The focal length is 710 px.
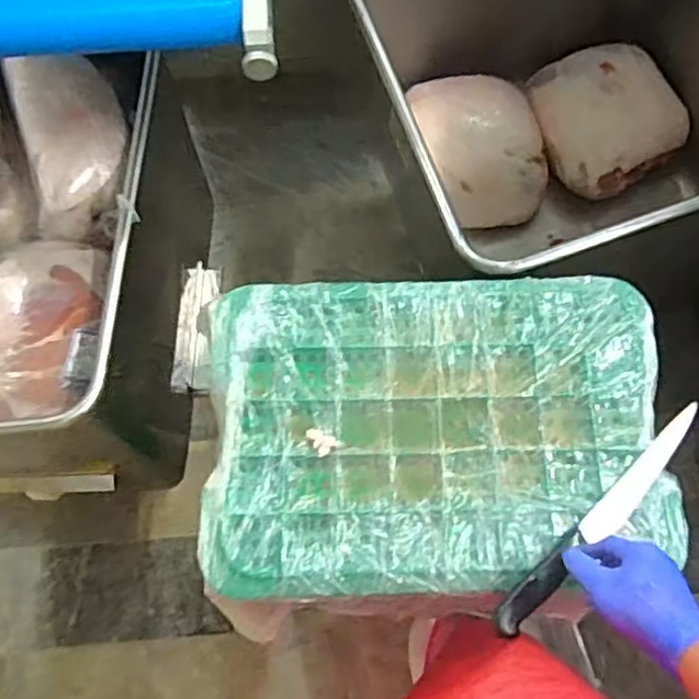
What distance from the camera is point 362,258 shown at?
1726 mm

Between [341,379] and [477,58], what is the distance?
1.010 m

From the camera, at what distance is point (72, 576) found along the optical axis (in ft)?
4.746

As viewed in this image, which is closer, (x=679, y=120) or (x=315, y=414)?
(x=315, y=414)

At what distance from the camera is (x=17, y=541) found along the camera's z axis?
5.267 ft

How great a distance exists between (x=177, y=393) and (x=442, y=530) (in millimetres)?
669

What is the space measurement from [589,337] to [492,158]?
0.683m

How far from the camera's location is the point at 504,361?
0.810 m

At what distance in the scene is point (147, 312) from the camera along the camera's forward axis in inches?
49.77

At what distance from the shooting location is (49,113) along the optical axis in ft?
3.387

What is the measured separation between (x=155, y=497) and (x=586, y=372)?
0.977 m

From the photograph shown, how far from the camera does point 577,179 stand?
141.6 centimetres

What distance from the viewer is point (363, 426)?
0.788 metres

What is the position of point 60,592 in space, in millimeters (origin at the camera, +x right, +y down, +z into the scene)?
(-581, 490, 1437)

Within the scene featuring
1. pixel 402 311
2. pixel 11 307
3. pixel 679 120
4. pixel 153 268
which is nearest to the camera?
pixel 402 311

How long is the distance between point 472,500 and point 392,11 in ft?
3.550

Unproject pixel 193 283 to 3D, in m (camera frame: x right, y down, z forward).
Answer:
(-0.290, -0.122, 1.345)

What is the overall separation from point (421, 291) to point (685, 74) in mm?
936

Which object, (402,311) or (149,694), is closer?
(402,311)

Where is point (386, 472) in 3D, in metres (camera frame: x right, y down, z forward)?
(0.041, 0.134, 0.768)

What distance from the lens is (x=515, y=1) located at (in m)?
1.449

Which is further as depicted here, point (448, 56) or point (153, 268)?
point (448, 56)

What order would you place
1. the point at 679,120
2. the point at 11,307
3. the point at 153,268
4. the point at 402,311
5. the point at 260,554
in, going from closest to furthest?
the point at 260,554 < the point at 402,311 < the point at 11,307 < the point at 153,268 < the point at 679,120
